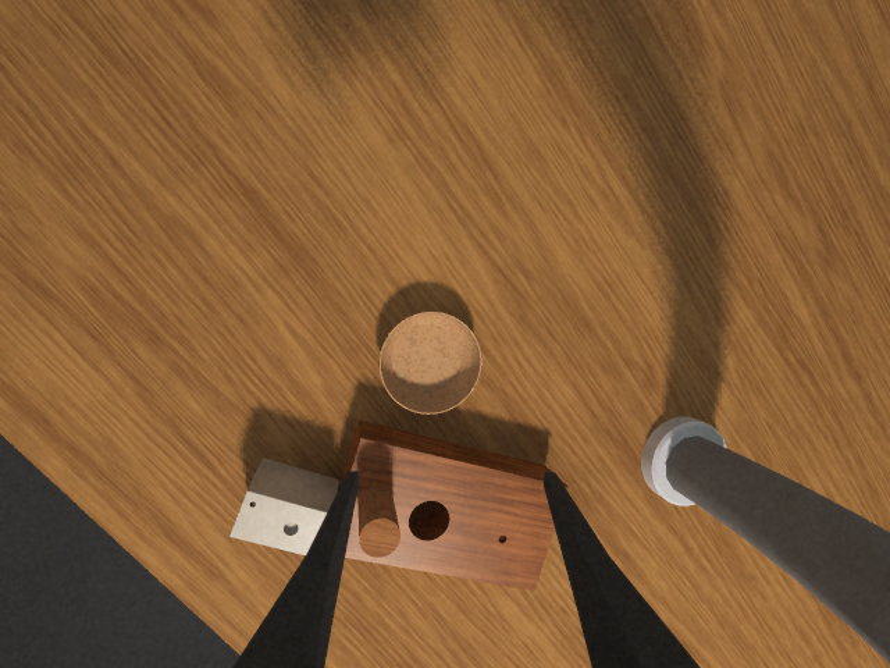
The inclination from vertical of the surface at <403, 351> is 90 deg.
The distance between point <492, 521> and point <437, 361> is 14.7 cm.
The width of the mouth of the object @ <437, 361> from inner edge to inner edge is 8.6 cm.
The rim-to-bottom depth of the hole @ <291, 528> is 0.6 cm.
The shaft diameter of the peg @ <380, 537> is 2.9 cm.
